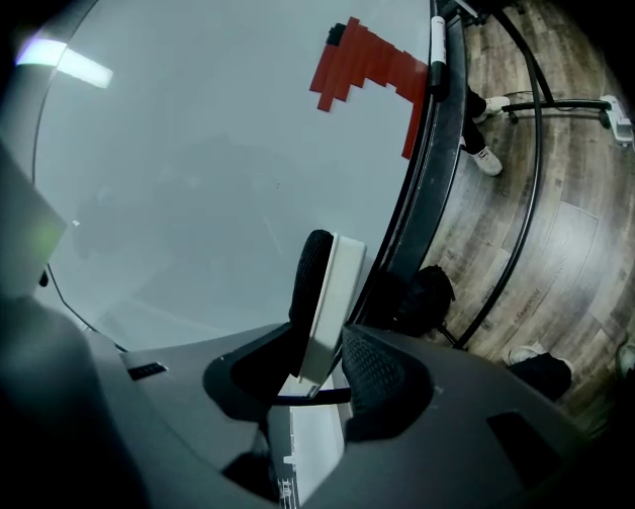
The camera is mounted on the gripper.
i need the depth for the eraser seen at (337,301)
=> 0.071 m
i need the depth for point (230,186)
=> 0.096 m
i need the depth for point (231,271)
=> 0.122 m
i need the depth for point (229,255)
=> 0.116 m
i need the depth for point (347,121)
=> 0.087 m
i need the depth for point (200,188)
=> 0.093 m
